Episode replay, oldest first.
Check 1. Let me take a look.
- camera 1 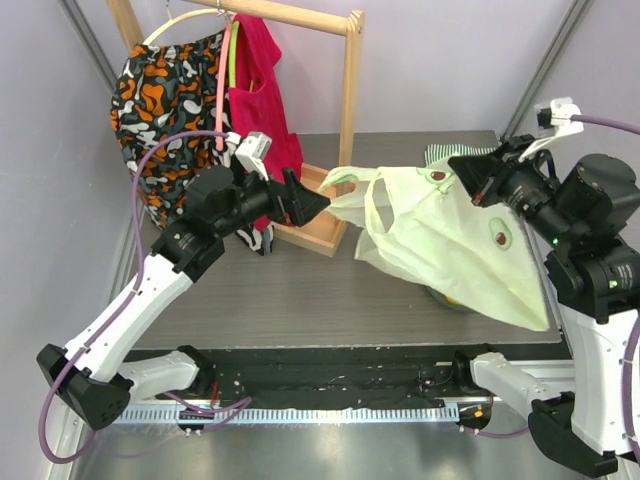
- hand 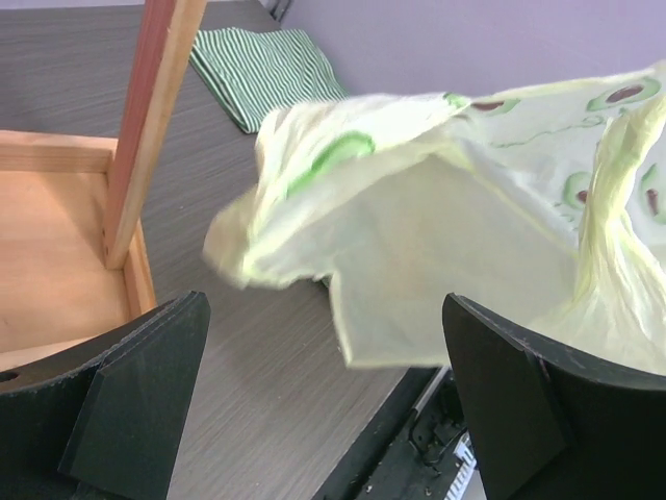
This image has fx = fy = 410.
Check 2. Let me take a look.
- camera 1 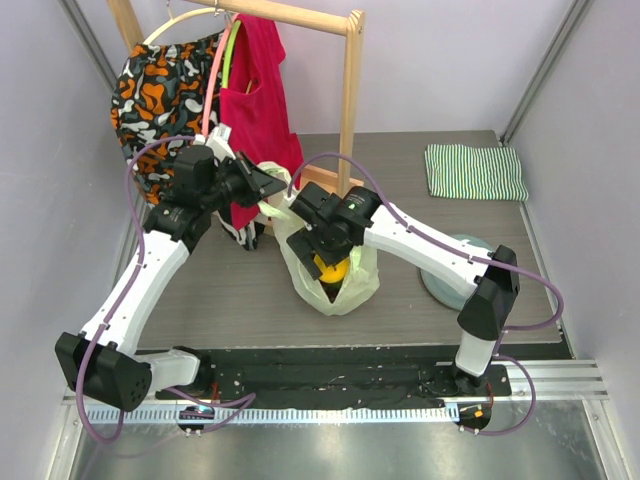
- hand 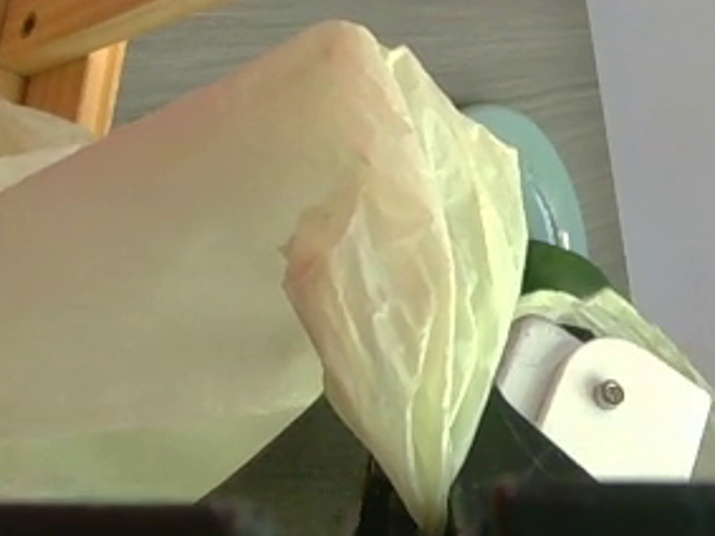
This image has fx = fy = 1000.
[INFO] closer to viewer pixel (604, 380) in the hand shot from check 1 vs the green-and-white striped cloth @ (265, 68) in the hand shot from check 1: Pixel (604, 380) in the hand shot from check 1
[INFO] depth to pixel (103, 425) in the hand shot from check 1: 8.1 cm
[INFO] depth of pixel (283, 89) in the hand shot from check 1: 71.0 cm
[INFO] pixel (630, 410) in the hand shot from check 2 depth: 18.8 cm
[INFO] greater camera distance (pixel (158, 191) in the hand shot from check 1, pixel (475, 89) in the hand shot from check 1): Pixel (475, 89) in the hand shot from check 1
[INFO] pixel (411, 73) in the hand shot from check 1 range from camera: 73.9 cm
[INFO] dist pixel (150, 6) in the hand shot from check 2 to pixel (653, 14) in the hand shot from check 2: 57.6 cm
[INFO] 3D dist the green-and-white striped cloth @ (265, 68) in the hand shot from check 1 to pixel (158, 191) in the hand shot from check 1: 32.9 cm
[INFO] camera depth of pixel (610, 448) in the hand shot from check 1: 6.3 cm
